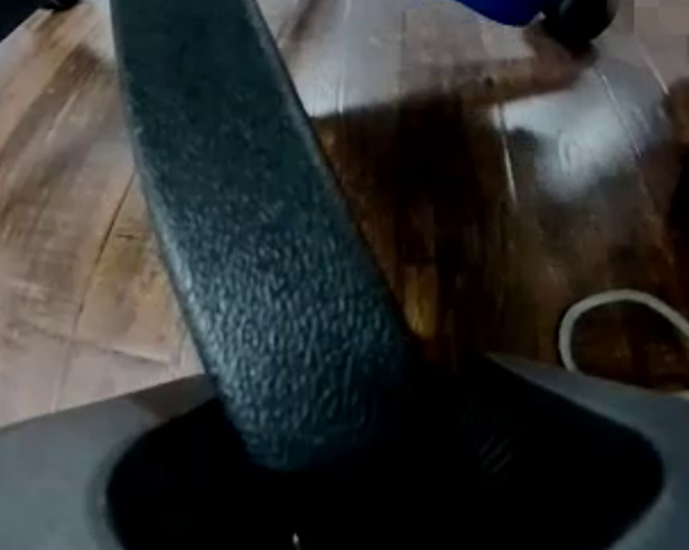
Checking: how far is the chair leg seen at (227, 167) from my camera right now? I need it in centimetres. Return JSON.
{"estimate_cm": 5.9}
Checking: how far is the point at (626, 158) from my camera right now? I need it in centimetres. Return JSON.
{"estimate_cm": 17.6}
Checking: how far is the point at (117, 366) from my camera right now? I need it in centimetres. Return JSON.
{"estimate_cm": 16.2}
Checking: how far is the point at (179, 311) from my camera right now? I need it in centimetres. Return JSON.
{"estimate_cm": 17.0}
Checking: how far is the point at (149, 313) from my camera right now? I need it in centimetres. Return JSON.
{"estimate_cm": 17.0}
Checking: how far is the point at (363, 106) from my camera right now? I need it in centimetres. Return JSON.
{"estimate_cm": 20.3}
